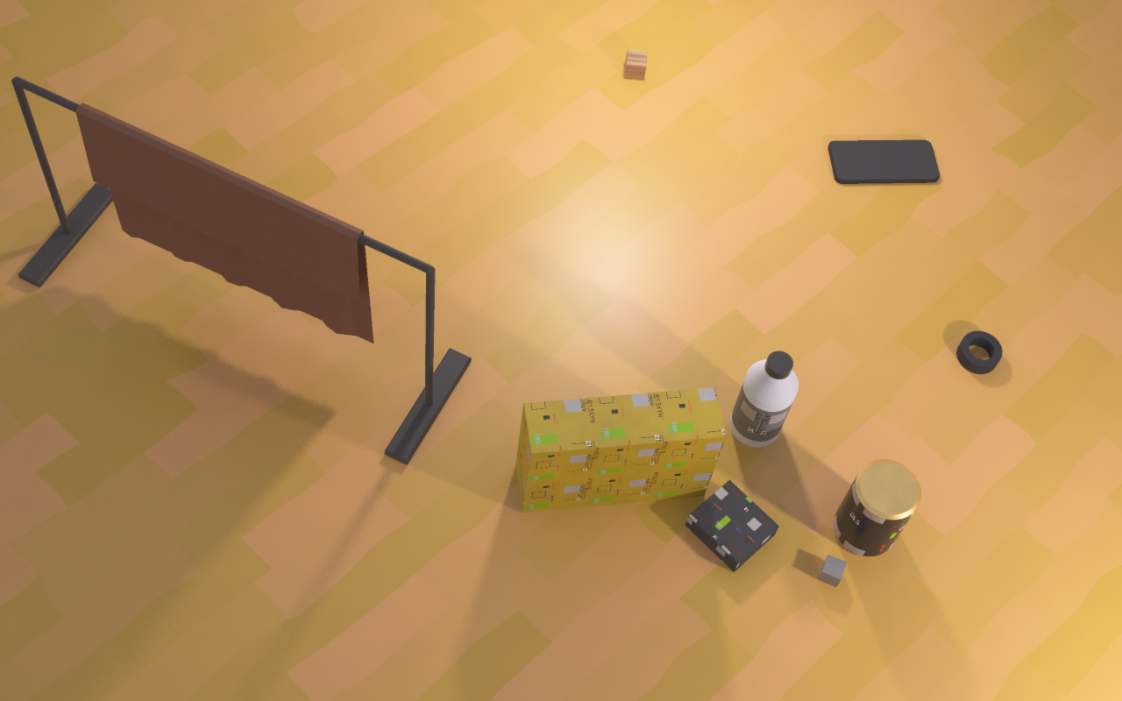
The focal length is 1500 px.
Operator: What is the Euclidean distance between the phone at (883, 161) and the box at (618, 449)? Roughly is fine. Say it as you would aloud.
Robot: Sixty-six centimetres
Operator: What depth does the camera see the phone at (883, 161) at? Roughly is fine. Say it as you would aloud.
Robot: Two hundred three centimetres
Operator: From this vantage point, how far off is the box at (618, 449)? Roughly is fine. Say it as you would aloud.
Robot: One hundred sixty-two centimetres
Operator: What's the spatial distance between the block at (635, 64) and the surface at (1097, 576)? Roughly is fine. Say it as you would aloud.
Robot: Eighty-nine centimetres
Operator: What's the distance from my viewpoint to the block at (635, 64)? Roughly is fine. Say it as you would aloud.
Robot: Two hundred six centimetres
